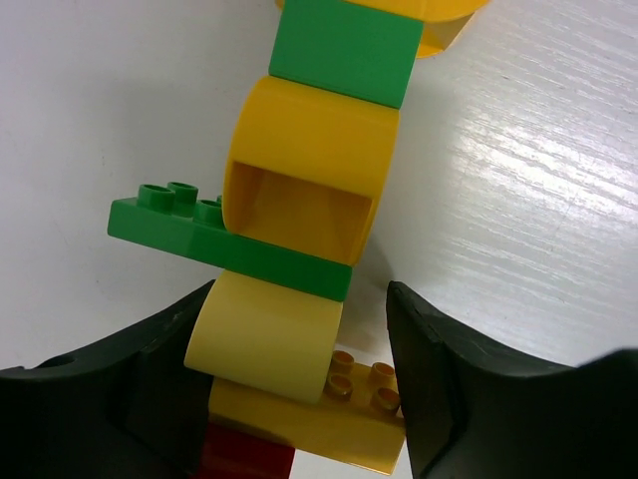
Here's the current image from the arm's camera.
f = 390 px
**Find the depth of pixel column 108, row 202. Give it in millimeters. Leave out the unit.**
157

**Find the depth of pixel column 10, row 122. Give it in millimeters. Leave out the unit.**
150

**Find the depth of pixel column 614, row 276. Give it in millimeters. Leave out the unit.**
136

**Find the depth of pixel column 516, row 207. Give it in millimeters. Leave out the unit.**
132

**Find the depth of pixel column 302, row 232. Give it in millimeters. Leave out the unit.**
98

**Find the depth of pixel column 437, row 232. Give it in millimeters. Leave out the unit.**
140

